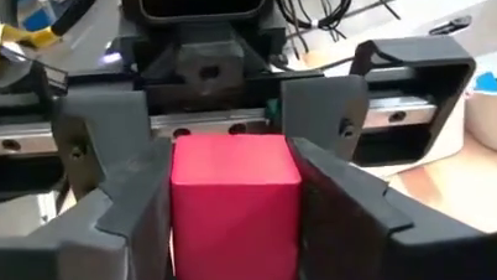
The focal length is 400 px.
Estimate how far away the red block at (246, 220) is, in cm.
9.0
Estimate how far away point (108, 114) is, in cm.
12.6
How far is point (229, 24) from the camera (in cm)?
14.4
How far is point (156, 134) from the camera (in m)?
0.146
